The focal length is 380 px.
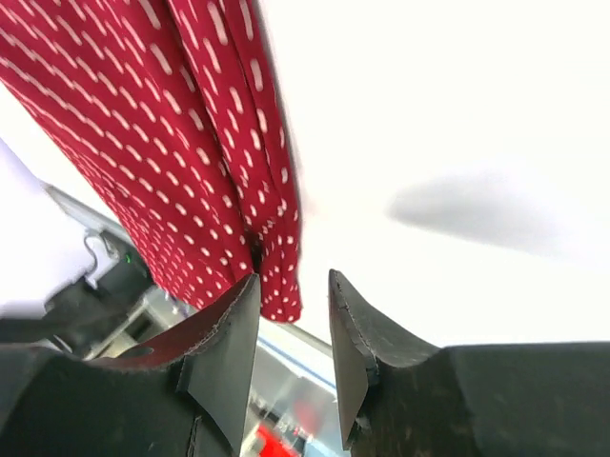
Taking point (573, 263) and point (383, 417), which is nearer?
point (383, 417)

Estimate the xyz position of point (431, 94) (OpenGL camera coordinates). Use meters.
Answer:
(0.035, 0.039, -0.107)

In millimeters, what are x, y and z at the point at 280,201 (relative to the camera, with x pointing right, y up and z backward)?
(-12, 14, -175)

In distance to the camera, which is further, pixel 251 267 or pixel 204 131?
pixel 251 267

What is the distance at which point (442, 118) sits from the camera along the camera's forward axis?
4.32 inches

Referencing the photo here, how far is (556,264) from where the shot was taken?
0.122 m

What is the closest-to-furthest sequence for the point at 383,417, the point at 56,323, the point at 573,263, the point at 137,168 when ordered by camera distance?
the point at 383,417 < the point at 573,263 < the point at 137,168 < the point at 56,323

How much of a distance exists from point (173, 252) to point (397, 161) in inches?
7.15

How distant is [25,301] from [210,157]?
0.737 m

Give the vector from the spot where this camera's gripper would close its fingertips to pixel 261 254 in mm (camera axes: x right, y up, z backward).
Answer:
(-21, 6, -67)

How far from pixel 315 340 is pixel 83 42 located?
27.1cm

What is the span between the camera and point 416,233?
0.154 metres

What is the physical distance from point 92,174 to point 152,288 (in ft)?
1.025

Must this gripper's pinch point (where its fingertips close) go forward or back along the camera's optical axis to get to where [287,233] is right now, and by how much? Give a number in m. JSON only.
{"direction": "forward", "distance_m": 0.046}

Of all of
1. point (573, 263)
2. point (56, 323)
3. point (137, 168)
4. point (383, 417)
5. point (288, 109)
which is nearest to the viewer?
point (383, 417)

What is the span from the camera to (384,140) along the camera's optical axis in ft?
0.423

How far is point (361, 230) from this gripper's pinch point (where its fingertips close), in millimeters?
45

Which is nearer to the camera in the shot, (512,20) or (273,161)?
(512,20)

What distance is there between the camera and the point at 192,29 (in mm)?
119

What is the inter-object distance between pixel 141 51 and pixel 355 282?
0.501 feet

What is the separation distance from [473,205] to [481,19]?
5.8cm

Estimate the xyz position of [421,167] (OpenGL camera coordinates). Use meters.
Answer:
(0.039, 0.022, -0.127)

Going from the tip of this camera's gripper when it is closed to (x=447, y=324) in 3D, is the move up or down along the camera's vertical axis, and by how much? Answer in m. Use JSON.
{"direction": "down", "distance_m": 0.027}

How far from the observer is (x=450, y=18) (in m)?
0.090

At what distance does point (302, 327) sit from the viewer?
33.6cm

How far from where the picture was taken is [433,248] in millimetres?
154

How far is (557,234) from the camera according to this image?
114 millimetres
